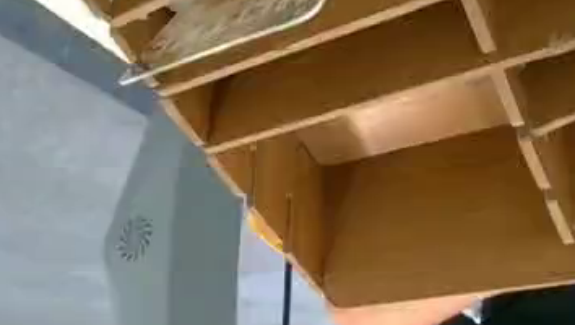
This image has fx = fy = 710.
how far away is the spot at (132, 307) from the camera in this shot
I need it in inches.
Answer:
52.8 in.
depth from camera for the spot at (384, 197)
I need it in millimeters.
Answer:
287 mm.
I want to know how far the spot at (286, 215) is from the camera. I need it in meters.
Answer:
0.278 m.
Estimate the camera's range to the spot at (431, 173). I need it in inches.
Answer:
11.0 in.
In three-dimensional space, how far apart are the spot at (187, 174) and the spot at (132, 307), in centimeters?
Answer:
28.2 cm.
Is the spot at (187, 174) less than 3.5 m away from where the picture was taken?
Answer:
Yes.
